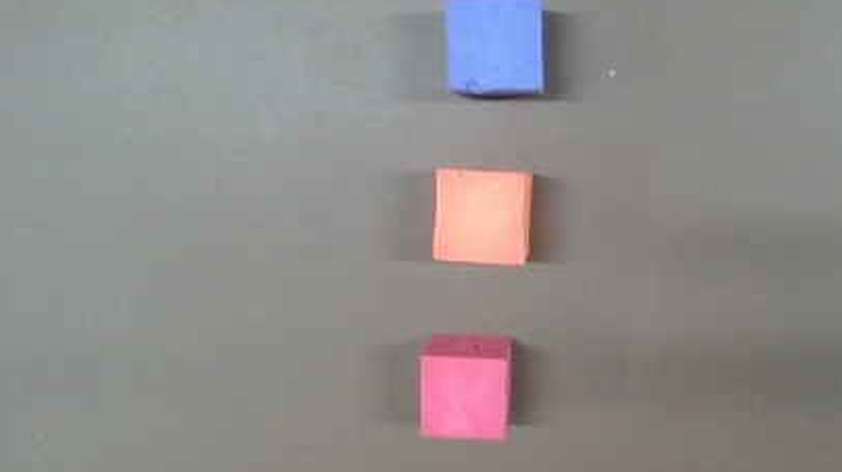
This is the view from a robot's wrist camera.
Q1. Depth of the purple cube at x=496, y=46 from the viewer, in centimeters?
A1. Looks like 51.8 centimeters.

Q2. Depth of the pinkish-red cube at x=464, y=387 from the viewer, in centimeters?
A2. Looks like 56.6 centimeters.

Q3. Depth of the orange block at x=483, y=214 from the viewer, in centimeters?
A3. Looks like 54.5 centimeters.

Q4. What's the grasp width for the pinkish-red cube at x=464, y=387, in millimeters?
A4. Looks like 64 millimeters.

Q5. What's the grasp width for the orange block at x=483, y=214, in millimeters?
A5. Roughly 65 millimeters.

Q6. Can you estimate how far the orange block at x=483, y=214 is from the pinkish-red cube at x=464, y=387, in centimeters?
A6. It comes to 12.1 centimeters.

